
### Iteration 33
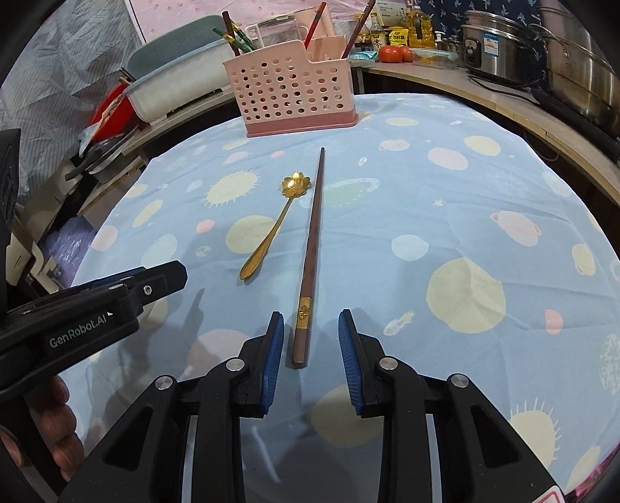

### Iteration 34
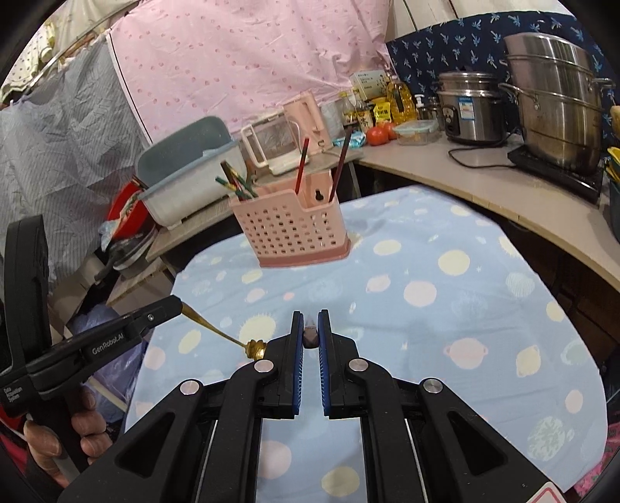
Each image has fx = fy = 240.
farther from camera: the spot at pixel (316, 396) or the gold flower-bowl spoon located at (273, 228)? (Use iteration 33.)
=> The gold flower-bowl spoon located at (273, 228) is further away.
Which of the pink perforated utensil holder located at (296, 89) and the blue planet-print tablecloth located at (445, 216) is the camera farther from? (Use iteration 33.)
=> The pink perforated utensil holder is more distant.
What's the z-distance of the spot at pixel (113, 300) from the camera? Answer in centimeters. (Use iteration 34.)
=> Approximately 72 cm.
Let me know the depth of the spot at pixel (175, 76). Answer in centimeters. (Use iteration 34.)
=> Somewhere near 66 cm.
